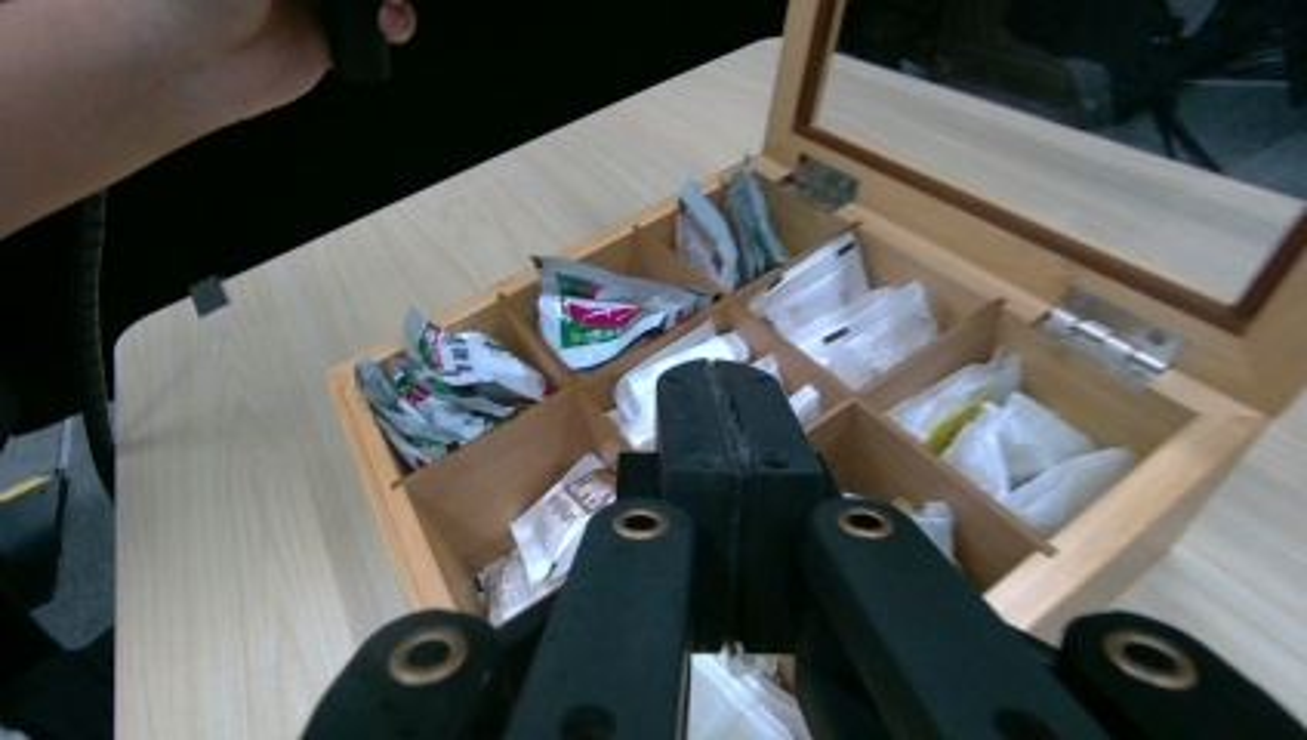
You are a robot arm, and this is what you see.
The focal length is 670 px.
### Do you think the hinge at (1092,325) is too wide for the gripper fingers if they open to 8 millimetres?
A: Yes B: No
A

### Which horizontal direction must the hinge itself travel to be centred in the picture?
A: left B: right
A

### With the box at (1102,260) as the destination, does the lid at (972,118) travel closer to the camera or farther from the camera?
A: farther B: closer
B

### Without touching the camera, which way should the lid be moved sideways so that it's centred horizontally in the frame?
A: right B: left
B

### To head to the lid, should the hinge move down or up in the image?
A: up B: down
A

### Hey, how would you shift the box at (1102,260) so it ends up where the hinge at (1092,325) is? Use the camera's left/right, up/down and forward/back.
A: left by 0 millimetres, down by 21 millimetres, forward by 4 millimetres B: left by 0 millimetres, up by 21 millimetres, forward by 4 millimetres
A

